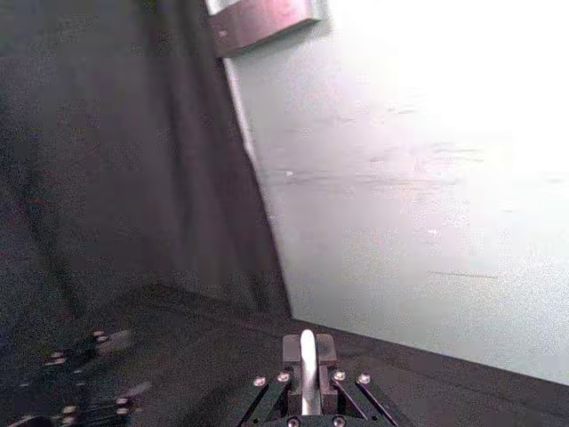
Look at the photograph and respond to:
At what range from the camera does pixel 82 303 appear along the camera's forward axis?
748 millimetres

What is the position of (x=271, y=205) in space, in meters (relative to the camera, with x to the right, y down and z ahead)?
(-0.032, -0.022, 0.919)

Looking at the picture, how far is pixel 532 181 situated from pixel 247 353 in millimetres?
524

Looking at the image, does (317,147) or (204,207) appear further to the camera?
(204,207)

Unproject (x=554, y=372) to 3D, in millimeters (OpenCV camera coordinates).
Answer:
(499, 292, 642)

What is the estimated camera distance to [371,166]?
71.5 centimetres

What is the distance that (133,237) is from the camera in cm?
80.1

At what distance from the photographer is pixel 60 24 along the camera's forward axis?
656 millimetres

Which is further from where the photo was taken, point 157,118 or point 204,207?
point 204,207

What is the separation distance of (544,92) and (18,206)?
0.901 metres

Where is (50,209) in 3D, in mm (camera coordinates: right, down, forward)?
(-461, -10, 684)

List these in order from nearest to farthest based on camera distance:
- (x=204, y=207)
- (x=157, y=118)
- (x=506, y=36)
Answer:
(x=506, y=36) < (x=157, y=118) < (x=204, y=207)

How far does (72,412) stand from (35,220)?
1.620 ft

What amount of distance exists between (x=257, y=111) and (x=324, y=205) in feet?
0.905

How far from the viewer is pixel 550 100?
0.512 m

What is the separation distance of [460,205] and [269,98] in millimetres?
465

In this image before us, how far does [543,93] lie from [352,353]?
47.0 centimetres

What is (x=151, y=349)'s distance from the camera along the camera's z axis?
1.882 ft

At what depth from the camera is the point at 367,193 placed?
0.741 m

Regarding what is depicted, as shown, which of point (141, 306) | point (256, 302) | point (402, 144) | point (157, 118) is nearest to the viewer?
point (402, 144)

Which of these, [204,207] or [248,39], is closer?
[248,39]

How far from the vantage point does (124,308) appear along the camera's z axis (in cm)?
73.9

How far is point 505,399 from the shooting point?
0.347 metres
